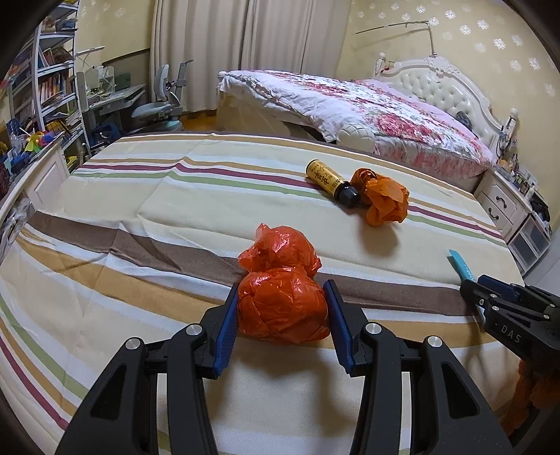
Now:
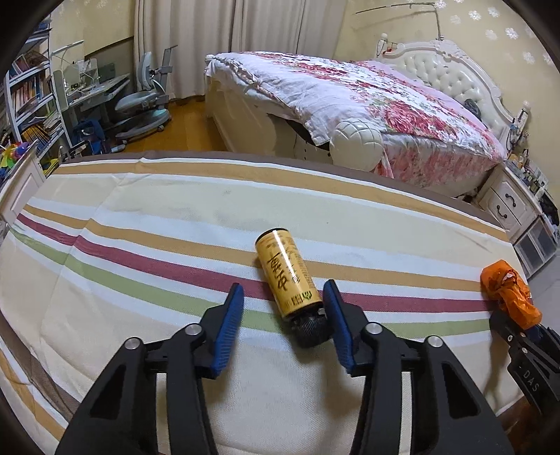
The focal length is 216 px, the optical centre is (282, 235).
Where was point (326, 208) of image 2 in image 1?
[339, 161]
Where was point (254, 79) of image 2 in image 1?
[272, 95]
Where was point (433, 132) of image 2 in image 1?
[418, 136]
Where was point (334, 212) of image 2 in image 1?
[345, 163]
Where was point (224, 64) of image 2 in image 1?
[240, 81]
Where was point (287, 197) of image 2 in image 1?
[317, 155]
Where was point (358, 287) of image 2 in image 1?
hidden
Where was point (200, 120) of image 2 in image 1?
hidden
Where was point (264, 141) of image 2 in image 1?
hidden
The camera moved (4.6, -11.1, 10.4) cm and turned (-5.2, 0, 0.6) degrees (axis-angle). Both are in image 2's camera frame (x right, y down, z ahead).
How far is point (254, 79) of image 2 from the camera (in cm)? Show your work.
Match in image 1: (272, 95)
Lens distortion: too large to triangulate
Depth ≈ 54.8 cm
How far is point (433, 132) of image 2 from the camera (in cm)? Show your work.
Match in image 1: (418, 136)
Lens distortion: too large to triangulate
Depth ≈ 45.2 cm
